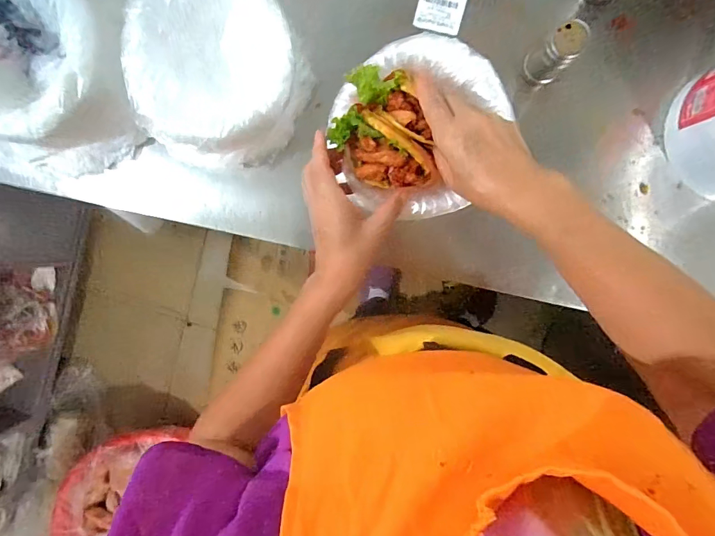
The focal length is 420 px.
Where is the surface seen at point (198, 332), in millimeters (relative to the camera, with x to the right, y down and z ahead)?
(-554, 222, 1404)

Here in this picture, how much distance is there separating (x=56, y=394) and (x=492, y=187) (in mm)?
1522

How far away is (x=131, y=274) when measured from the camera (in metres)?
1.30

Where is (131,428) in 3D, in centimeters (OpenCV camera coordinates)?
(-81.9, 57.8, 145.0)

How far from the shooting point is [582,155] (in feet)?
1.83

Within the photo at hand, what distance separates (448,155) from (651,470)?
0.851 ft

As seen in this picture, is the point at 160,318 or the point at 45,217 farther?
the point at 160,318

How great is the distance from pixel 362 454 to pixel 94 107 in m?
0.46

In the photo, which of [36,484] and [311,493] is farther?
[36,484]

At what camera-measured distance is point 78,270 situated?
1236 mm

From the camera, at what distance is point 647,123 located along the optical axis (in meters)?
0.53

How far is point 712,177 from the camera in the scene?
0.47 m

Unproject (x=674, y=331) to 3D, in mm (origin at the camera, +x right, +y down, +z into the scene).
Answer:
(214, 43, 305)

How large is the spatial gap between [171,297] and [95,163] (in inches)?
36.66

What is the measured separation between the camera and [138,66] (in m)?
0.41

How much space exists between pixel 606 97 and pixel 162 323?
4.438ft

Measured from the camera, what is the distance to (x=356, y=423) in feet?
0.87

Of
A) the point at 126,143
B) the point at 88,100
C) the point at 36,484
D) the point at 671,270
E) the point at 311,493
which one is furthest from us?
the point at 36,484

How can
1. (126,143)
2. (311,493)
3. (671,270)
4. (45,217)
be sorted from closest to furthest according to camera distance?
(311,493)
(671,270)
(126,143)
(45,217)

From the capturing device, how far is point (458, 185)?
0.38 meters

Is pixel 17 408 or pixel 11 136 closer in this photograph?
pixel 11 136

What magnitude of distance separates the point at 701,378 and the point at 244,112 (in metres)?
0.44

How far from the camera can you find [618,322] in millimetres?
328
